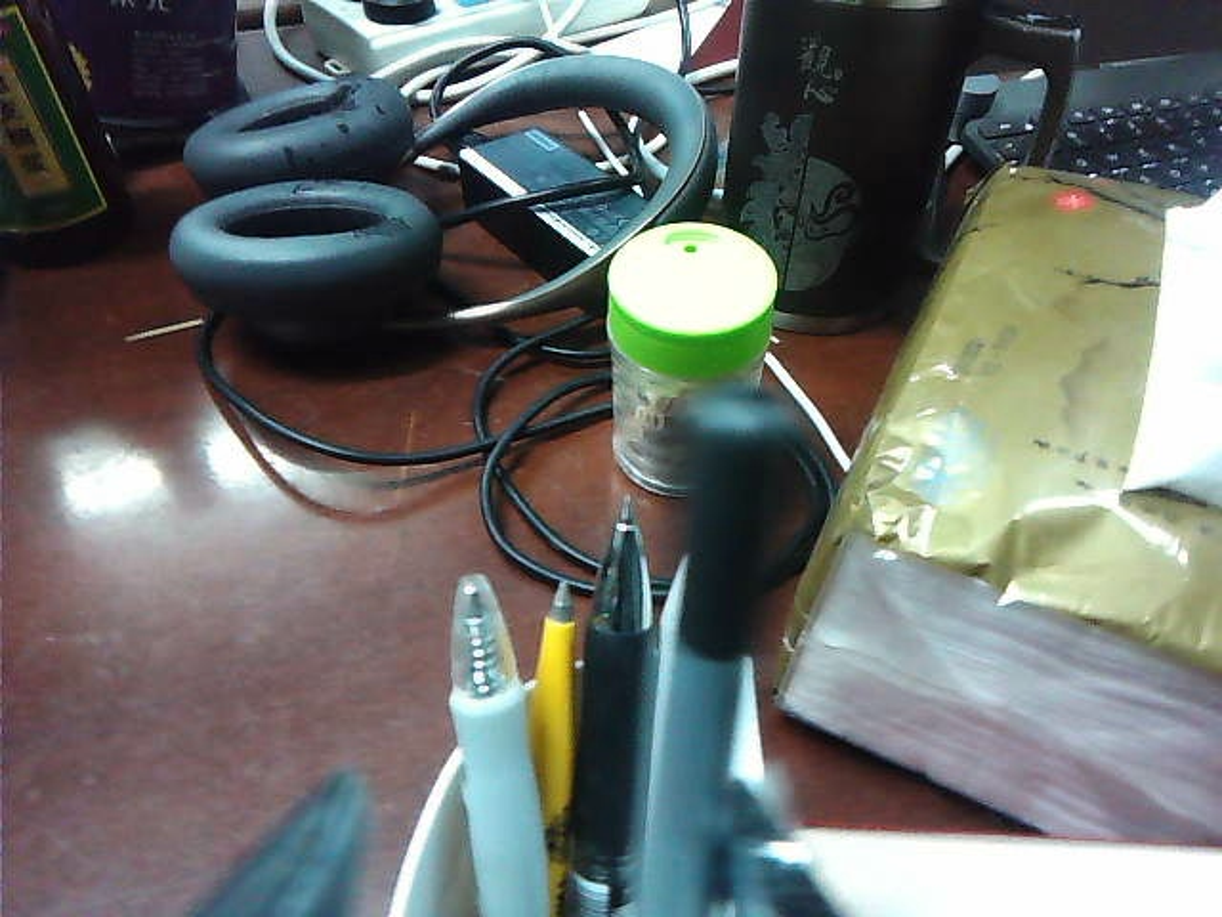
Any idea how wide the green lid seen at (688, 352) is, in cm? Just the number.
4.7
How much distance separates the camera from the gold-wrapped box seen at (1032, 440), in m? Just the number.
0.192
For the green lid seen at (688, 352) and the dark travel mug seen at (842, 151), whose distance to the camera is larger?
dark travel mug
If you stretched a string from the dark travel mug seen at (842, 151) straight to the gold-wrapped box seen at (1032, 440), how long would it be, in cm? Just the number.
15.8
